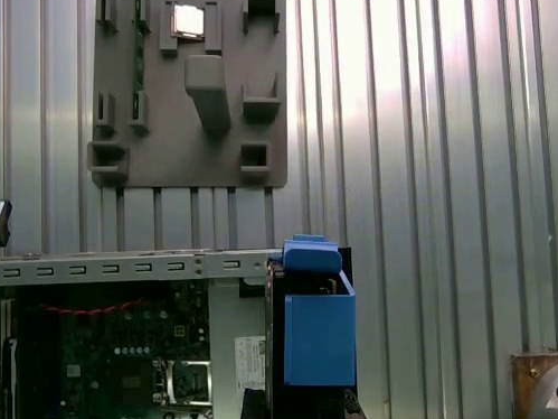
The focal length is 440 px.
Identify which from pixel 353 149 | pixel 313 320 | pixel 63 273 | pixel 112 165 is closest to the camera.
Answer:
pixel 313 320

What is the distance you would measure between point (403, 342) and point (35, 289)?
375 mm

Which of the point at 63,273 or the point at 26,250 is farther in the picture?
the point at 26,250

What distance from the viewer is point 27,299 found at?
0.403m

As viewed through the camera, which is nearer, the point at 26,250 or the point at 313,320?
the point at 313,320

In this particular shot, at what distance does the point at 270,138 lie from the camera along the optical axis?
0.477 metres

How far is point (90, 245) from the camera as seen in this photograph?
1.508ft

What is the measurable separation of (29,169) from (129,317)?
19.0cm

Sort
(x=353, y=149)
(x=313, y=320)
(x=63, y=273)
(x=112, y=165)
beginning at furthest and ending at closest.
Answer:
(x=353, y=149) → (x=112, y=165) → (x=63, y=273) → (x=313, y=320)

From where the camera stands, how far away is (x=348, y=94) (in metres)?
0.492

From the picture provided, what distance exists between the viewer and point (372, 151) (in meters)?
0.488

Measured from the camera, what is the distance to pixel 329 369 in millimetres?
120

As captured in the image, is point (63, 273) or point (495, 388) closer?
point (63, 273)

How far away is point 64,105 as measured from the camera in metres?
0.472

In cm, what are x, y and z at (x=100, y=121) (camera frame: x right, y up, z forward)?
(-18.0, 8.8, 44.4)

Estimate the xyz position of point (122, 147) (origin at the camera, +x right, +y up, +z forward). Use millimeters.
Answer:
(-159, 63, 447)

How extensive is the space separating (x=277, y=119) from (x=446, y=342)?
0.990 feet

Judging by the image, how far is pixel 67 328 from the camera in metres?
0.438

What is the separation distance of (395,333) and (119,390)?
292 millimetres

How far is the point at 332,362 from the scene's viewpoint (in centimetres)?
12.0

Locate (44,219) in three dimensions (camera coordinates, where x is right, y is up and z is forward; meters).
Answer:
(-0.247, -0.010, 0.460)

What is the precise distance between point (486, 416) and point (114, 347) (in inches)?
15.79

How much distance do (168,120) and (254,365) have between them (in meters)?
0.278
